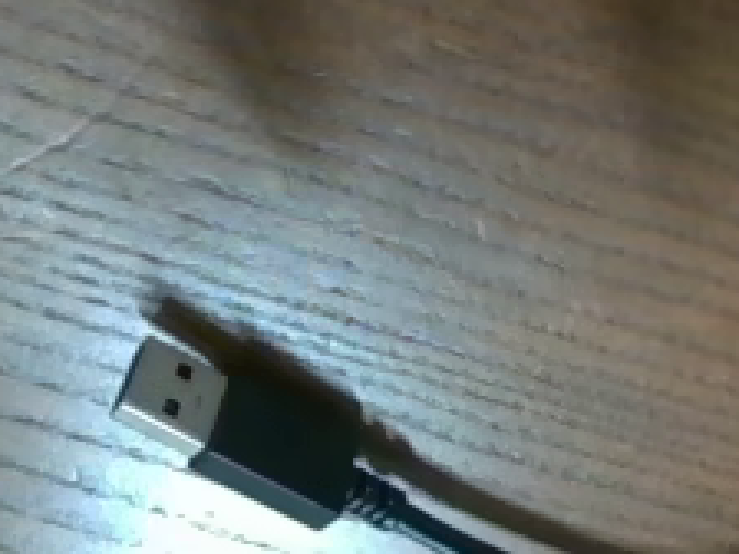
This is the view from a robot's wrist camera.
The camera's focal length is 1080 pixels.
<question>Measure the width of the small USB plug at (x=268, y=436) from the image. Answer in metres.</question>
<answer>0.016 m.</answer>
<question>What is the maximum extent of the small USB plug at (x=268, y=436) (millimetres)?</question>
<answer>35 mm.</answer>
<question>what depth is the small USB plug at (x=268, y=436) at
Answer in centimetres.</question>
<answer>14.6 cm.</answer>
